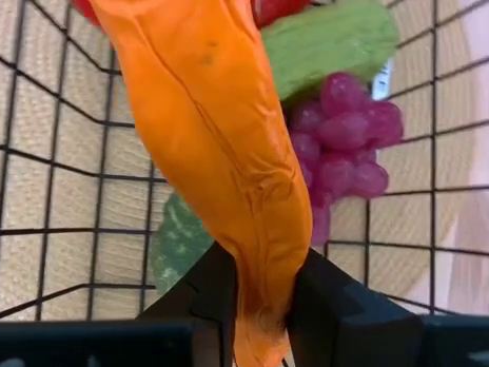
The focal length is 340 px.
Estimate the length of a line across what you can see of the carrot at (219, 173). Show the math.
True size: about 2.8 cm
Endpoints: (176, 189), (292, 148)
Size in the image = sqrt((292 - 176)^2 + (189 - 148)^2) = 123 px
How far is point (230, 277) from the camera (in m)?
0.077
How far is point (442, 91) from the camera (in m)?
0.219
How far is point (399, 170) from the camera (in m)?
0.210
